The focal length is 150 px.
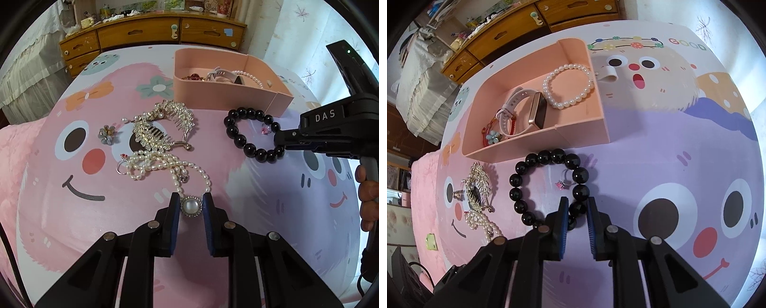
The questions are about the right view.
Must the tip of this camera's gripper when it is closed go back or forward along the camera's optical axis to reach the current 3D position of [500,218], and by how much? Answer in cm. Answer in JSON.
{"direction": "forward", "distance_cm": 2.8}

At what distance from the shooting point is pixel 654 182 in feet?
0.38

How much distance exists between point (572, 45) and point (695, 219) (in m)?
0.23

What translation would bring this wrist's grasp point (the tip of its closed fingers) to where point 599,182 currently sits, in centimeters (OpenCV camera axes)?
(1.9, -1.9, 0.2)

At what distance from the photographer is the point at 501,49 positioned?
1.803 feet

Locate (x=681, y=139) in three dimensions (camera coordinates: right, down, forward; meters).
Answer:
(0.103, -0.024, 0.115)

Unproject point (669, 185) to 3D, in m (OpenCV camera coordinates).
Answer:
(0.084, 0.020, 0.112)

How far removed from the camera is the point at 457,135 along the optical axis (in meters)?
0.24

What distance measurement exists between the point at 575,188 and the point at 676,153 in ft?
0.34

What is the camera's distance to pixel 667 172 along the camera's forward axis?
114 millimetres

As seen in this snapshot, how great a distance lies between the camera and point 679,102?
0.398ft

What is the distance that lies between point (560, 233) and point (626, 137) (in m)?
0.10

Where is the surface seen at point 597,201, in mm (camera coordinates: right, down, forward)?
(19, 34, 129)

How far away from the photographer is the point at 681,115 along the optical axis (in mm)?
118

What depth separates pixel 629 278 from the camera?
42 millimetres

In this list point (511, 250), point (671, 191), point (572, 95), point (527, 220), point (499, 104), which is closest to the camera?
point (511, 250)

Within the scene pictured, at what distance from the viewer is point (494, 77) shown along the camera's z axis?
0.540 feet

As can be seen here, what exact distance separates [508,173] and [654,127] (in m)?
0.17

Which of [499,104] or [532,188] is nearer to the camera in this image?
[532,188]

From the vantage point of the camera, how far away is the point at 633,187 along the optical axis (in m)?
0.12

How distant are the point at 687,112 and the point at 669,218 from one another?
112mm

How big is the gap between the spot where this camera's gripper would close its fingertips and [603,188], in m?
0.03

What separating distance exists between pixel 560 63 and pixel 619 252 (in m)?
0.21

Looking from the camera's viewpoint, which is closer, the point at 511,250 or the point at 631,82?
the point at 511,250

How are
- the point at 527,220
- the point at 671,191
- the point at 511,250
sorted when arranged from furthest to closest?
1. the point at 527,220
2. the point at 671,191
3. the point at 511,250

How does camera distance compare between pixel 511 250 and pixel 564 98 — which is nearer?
pixel 511 250

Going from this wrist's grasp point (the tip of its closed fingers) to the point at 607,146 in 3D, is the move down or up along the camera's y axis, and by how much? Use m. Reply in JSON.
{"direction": "up", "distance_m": 0.053}
